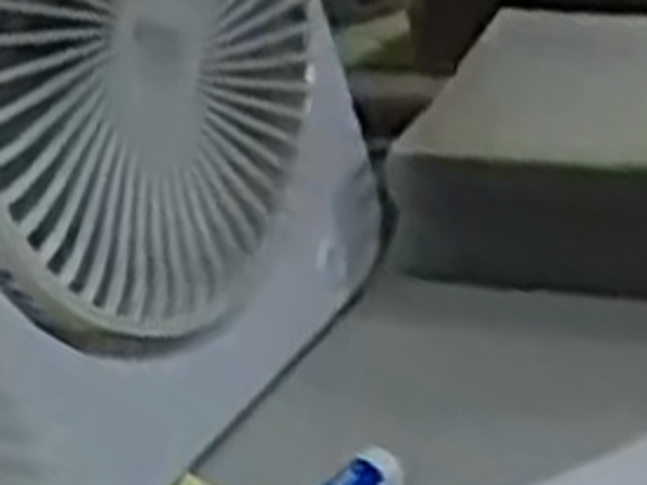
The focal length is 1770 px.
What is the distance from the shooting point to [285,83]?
0.579 m

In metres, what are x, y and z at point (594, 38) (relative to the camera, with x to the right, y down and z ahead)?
(0.101, -0.076, 0.656)

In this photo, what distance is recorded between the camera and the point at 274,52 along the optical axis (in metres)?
0.575

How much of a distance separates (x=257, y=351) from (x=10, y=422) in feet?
0.394

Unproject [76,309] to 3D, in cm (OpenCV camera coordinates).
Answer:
(-7.0, 1.9, 50.5)

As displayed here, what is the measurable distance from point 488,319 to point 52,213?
0.595 feet

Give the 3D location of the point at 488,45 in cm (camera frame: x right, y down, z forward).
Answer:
(6.4, -7.6, 68.5)

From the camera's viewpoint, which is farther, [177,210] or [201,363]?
[201,363]

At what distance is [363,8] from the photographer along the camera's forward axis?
36.05 inches

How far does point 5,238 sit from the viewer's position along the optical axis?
1.563 feet

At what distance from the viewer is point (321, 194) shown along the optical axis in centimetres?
59.6

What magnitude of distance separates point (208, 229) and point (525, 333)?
0.398 feet

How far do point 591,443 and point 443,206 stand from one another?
97mm

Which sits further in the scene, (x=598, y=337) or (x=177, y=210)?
(x=598, y=337)

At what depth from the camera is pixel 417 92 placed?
31.62 inches

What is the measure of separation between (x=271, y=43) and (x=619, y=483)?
186 mm

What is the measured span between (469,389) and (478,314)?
32 millimetres

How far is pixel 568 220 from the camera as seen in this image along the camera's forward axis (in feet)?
1.926

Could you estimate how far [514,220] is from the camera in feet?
1.959

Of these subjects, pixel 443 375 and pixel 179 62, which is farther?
pixel 443 375

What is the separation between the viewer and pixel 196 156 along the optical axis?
54.3 centimetres
